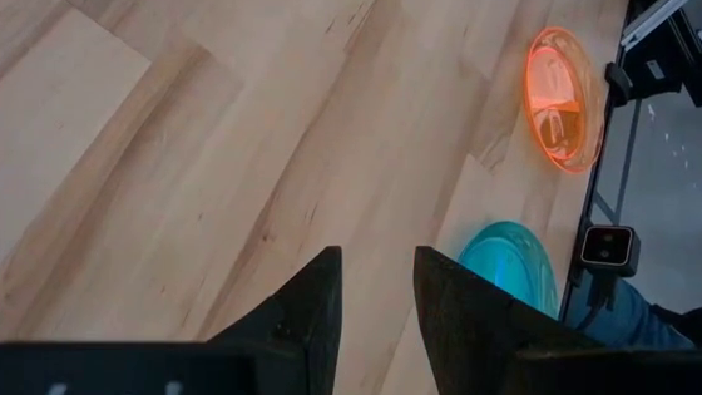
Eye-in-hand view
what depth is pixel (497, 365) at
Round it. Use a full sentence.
The camera depth at pixel (497, 365) is 6 centimetres.

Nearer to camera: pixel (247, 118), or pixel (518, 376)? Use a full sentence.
In this photo, of pixel (247, 118) and pixel (518, 376), the one closer to the camera is pixel (518, 376).

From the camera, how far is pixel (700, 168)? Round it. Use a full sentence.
Judging by eye, pixel (700, 168) is 328 centimetres from the camera.

